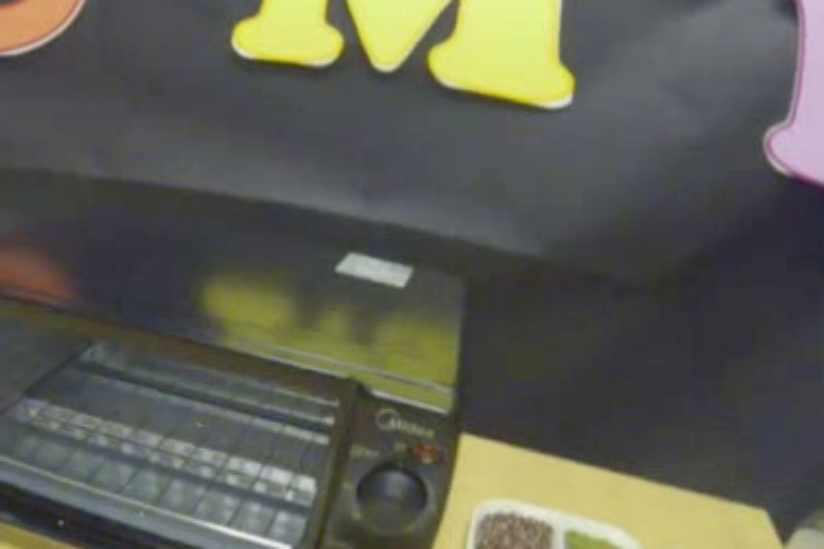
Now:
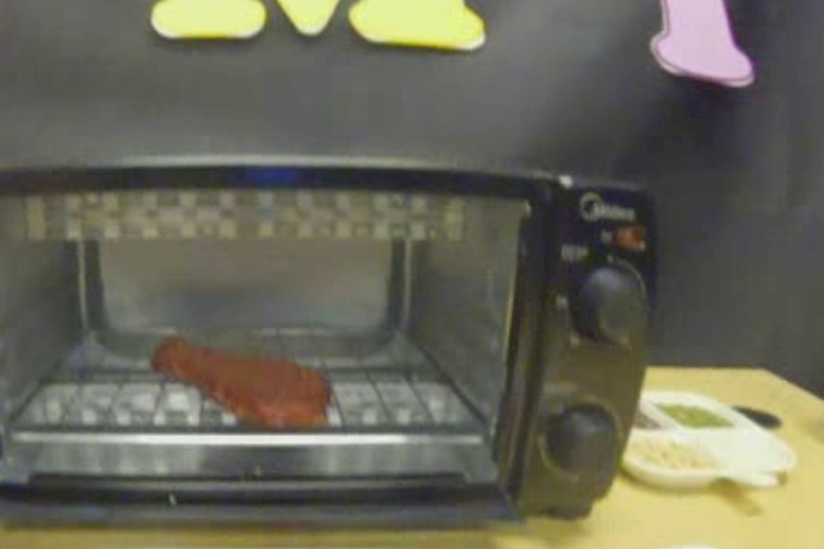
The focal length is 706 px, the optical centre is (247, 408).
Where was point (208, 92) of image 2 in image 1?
[276, 118]
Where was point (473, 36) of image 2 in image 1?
[559, 95]
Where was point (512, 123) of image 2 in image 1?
[580, 200]
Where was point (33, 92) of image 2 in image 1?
[122, 97]
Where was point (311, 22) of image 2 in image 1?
[387, 59]
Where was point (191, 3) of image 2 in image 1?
[271, 24]
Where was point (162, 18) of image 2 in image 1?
[242, 38]
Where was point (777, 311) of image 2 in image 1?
out of view
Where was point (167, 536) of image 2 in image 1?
[52, 547]
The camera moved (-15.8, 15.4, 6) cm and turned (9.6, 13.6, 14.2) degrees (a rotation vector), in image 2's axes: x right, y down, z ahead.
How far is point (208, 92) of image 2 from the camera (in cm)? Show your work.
In image 1: (276, 118)
Lens distortion: too large to triangulate
Depth by eye ≈ 62.5 cm
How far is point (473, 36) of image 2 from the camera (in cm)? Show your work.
In image 1: (559, 95)
Lens distortion: too large to triangulate
Depth by eye ≈ 61.1 cm
